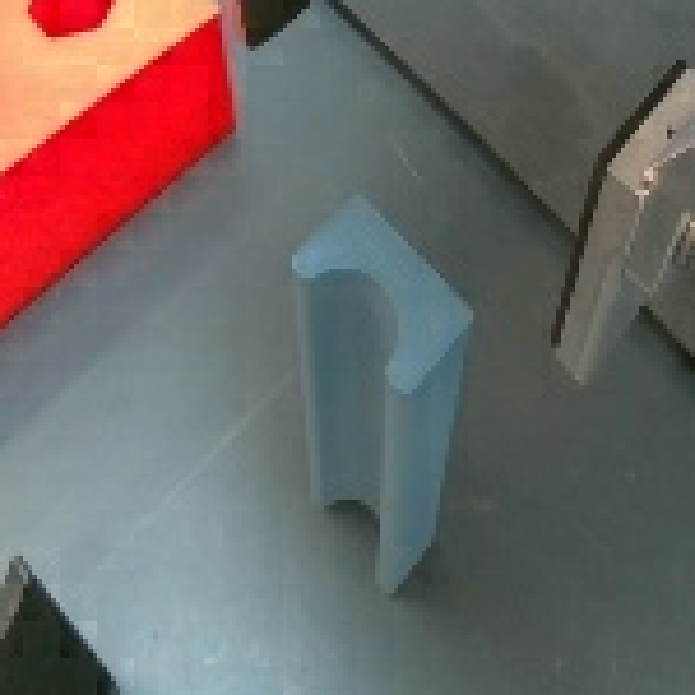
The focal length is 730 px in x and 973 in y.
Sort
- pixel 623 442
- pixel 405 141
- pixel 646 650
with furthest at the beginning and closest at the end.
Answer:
pixel 405 141 > pixel 623 442 > pixel 646 650

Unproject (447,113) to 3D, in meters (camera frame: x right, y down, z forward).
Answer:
(0.046, -0.081, 0.328)

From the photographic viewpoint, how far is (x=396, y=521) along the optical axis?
202mm

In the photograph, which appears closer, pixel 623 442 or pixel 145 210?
pixel 623 442

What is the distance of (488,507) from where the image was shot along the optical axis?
251 mm

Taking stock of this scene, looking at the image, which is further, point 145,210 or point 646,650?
point 145,210

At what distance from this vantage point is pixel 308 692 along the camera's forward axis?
22.7 centimetres

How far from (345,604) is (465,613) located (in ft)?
0.128

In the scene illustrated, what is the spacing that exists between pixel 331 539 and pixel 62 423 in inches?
4.04

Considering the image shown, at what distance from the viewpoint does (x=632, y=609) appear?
236mm

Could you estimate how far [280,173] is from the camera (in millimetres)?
315

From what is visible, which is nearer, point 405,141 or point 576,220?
point 576,220

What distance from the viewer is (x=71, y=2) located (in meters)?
0.301

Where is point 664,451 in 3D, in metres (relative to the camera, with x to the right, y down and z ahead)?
(0.115, 0.028, 0.259)

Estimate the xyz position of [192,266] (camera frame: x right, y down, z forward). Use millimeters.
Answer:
(-62, -25, 295)

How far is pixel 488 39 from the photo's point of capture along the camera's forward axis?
306 mm

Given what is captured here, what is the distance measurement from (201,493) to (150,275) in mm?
76

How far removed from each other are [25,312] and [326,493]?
0.134m

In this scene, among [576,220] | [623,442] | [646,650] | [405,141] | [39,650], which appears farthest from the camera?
[405,141]

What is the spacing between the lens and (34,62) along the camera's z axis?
0.270 m

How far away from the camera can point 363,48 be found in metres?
0.348

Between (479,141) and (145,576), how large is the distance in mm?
190

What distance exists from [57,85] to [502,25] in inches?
7.06
